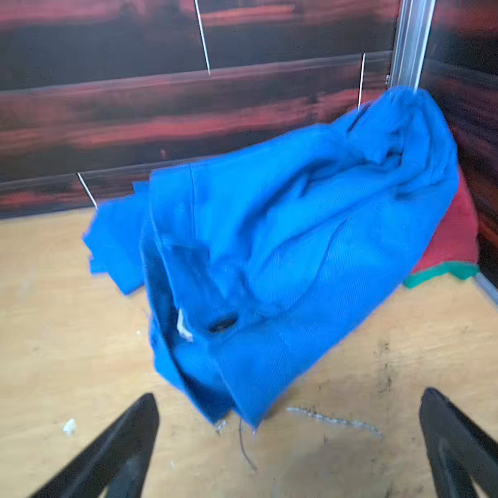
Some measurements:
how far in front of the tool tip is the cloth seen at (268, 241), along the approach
The approach depth from the fingertips to the cloth seen at (268, 241) is about 16 centimetres.
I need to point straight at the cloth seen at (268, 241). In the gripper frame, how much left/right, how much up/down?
The in-plane displacement from the gripper axis to the cloth seen at (268, 241) amounts to 1 centimetre to the left and 2 centimetres down.
